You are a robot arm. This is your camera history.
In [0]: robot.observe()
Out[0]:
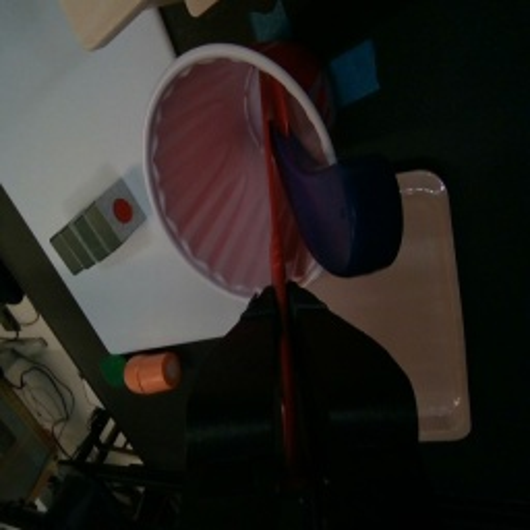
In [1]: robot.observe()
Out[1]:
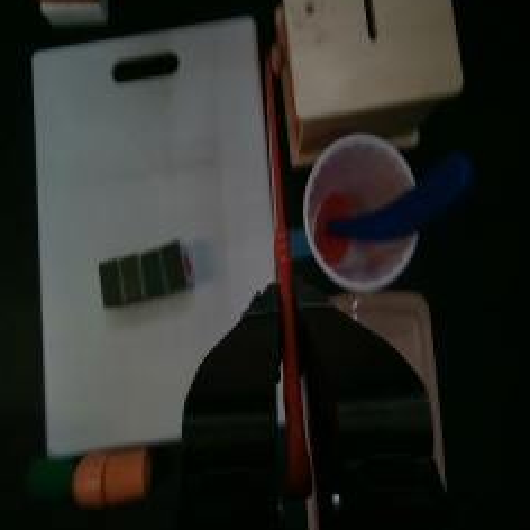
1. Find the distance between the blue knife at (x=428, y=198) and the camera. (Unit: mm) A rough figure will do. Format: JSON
{"value_mm": 262}
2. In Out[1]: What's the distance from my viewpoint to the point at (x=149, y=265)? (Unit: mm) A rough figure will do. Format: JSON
{"value_mm": 367}
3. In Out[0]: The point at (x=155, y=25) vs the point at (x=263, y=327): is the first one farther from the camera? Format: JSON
{"value": true}
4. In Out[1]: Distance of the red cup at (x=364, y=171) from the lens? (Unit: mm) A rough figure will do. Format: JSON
{"value_mm": 338}
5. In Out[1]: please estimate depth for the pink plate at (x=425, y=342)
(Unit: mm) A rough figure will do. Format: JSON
{"value_mm": 396}
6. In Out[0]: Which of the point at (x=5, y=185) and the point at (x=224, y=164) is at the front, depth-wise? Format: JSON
{"value": "point at (x=224, y=164)"}
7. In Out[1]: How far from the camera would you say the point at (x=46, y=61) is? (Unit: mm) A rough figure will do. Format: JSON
{"value_mm": 434}
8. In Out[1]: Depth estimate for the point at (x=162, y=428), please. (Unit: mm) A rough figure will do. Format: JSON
{"value_mm": 392}
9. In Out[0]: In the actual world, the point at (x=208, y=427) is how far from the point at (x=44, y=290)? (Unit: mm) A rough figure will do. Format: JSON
{"value_mm": 493}
